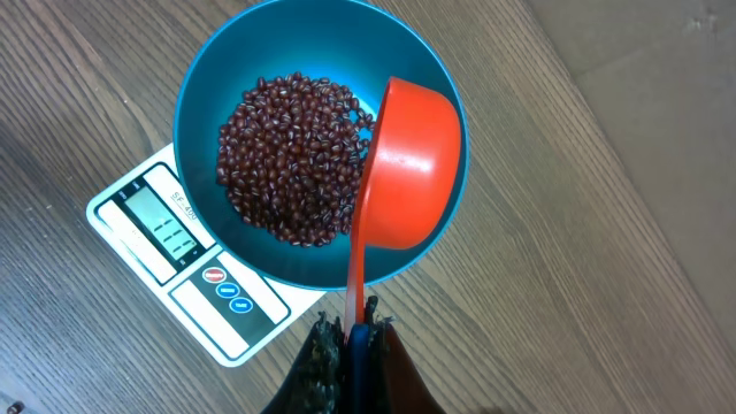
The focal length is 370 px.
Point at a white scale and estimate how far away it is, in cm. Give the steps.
Pixel: (234, 306)
Endpoints: (126, 175), (277, 334)
Size in pixels = sqrt((277 - 126)^2 + (334 - 175)^2) = 219 px
Real size: about 15.2 cm
Distance = focal length * real size / size in pixels = 370 * 15.2 / 219 = 25.7 cm
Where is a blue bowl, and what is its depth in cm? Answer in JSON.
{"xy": [336, 39], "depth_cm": 24.4}
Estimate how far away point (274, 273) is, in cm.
20.0
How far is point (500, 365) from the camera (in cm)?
35.2
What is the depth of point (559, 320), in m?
0.376
